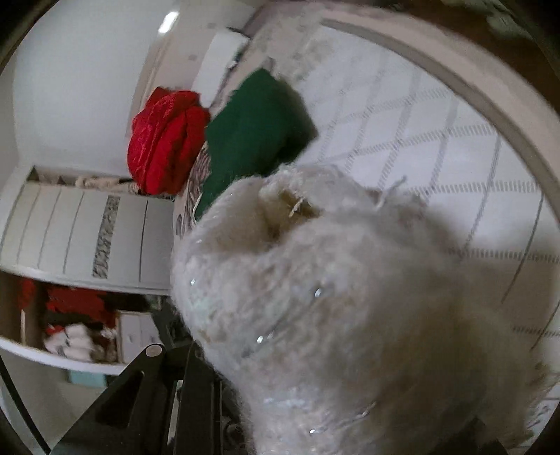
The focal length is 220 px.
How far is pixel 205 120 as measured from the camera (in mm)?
795

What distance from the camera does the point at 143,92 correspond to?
1090 mm

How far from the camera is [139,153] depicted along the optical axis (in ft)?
2.988

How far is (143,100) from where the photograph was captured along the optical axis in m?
1.157

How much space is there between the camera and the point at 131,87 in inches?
40.54

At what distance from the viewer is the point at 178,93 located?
74.6 centimetres

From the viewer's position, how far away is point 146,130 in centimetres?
82.6
